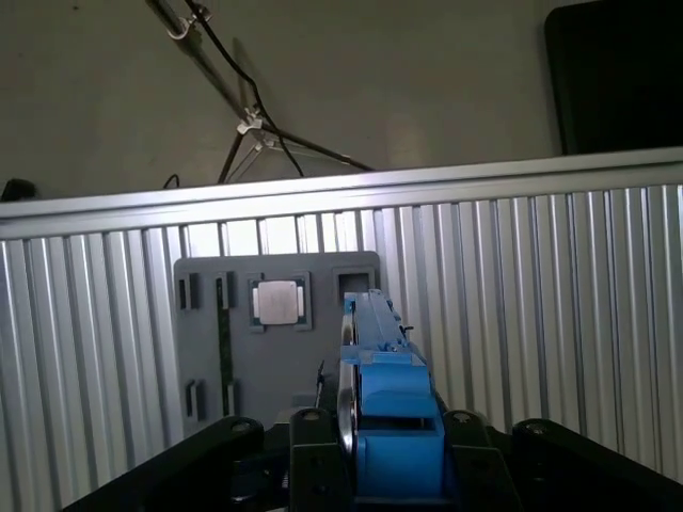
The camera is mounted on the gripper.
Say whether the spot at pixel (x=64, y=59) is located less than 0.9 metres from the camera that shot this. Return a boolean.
False

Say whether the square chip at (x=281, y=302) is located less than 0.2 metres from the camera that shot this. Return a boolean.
False

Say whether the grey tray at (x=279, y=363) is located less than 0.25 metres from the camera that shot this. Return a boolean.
False

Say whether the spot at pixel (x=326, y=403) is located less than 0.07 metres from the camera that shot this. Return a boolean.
False

